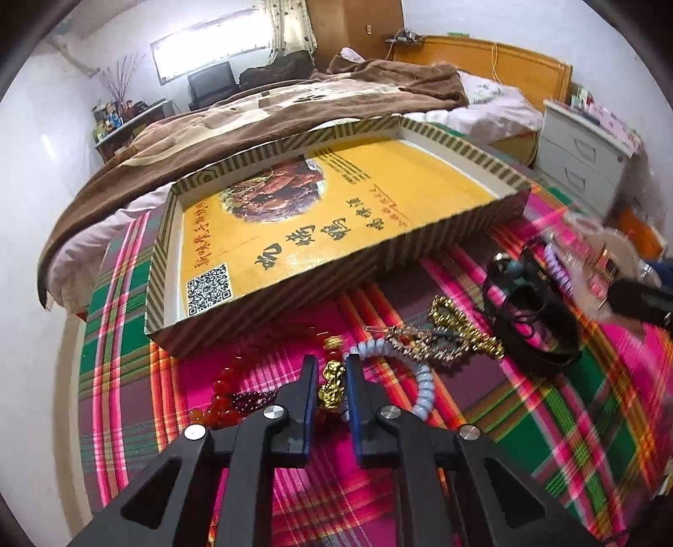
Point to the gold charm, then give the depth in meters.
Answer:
[332, 385], 0.120 meters

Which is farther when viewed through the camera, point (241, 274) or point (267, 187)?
point (267, 187)

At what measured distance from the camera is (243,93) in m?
1.249

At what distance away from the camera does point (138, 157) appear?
536 millimetres

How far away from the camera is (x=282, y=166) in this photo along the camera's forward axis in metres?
0.288

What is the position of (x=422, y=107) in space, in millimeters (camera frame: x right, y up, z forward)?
(285, 595, 631)

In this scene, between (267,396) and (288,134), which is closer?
(267,396)

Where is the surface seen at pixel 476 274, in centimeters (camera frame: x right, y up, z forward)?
(10.0, 1.4, 16.2)

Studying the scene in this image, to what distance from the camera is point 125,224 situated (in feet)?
1.319

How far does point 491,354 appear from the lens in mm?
126

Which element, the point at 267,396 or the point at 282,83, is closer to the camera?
the point at 267,396

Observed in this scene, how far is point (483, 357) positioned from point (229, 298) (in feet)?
0.552

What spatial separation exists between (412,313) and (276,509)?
0.134m

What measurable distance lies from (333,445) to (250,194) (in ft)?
0.813

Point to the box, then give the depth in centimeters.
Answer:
[295,290], 14.2 centimeters

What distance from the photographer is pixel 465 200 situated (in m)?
0.211

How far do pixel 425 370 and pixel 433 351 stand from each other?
0.041 feet

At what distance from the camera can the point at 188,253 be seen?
0.212 m

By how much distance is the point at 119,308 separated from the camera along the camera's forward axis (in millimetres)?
185
